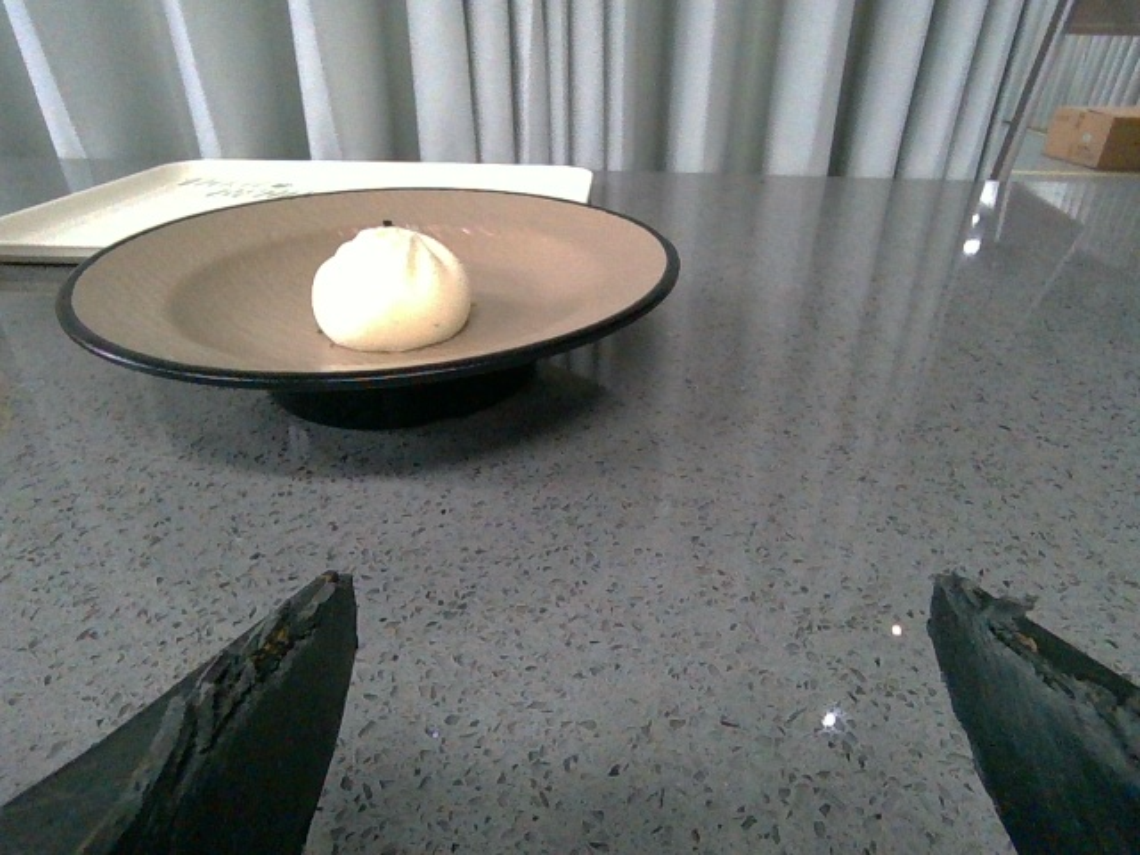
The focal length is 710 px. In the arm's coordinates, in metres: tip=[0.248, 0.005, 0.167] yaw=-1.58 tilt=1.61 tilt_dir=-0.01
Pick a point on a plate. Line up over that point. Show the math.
Plate: pixel (200, 298)
Where the gripper would land: (623, 847)
Gap right in the image ≈ -0.155 m
Gap up in the image ≈ 0.191 m
Image right, in the arm's axes = (cos(yaw), sin(yaw)) = (cos(-1.58), sin(-1.58)) = (-0.009, -1.000)
Image up, in the arm's axes = (-sin(yaw), cos(yaw)) = (1.000, -0.009)
Move = gap right × image right + gap up × image up = -0.155 × (-0.009, -1.000) + 0.191 × (1.000, -0.009) = (0.192, 0.153) m
Target = tip + move = (0.248, 0.005) + (0.192, 0.153) = (0.440, 0.158) m
Length of the move = √(0.192² + 0.153²) = 0.246 m
Lined up before the move (within 0.02 m)? 0.246 ≥ 0.02, so no
